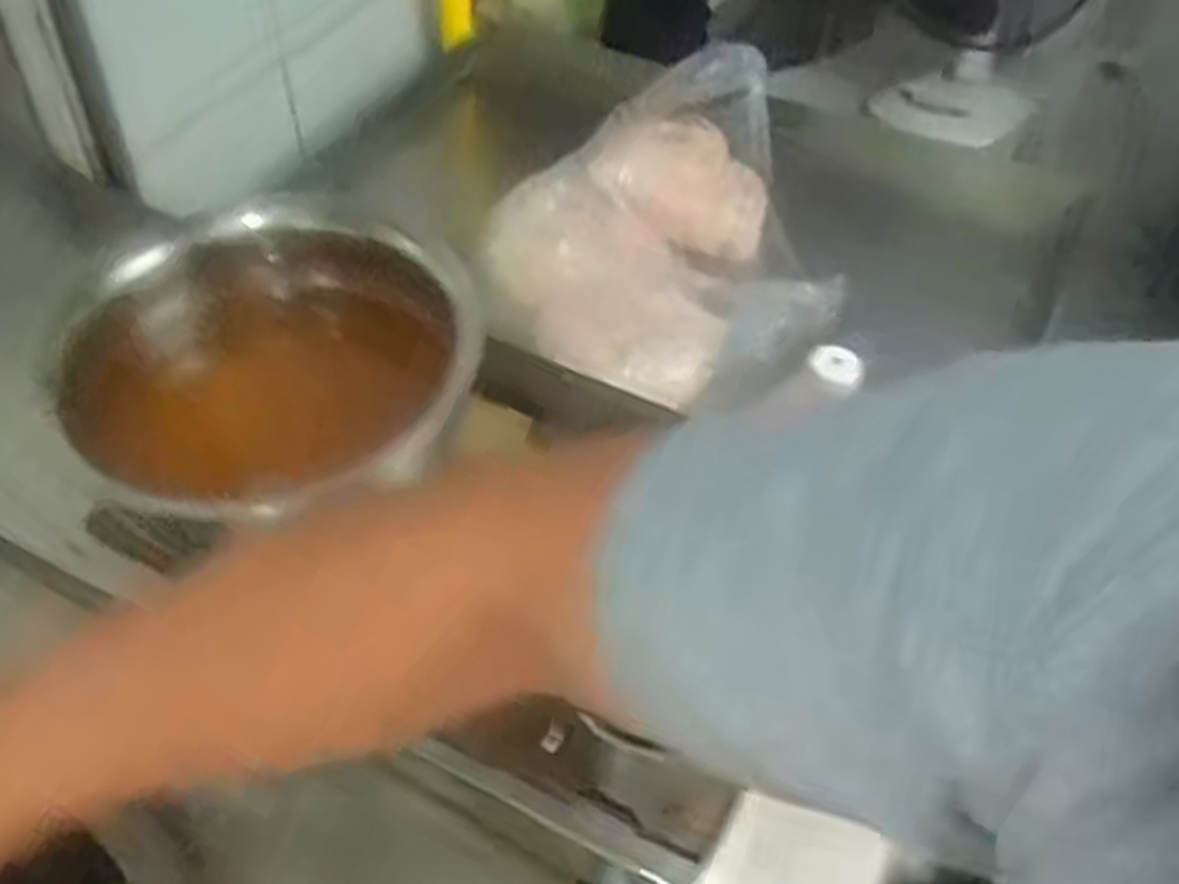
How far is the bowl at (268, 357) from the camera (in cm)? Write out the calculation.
Edge pixels: (55, 359), (481, 357)
True size ≈ 31.0 cm
Size in pixels = √((481 - 55)² + (359 - 357)²) = 426 px
Focal length ≈ 1140 px
Distance from the camera = focal length × true size / size in pixels = 1140 × 31.0 / 426 = 83.0 cm
